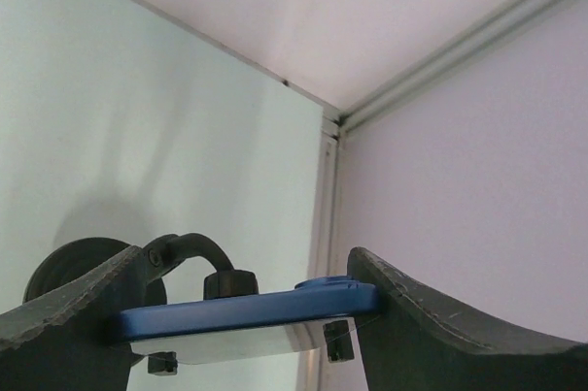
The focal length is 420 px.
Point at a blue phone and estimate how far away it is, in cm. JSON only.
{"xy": [217, 330], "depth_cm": 10.5}
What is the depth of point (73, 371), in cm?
8.7
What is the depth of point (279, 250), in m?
0.520
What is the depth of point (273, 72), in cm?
62.1
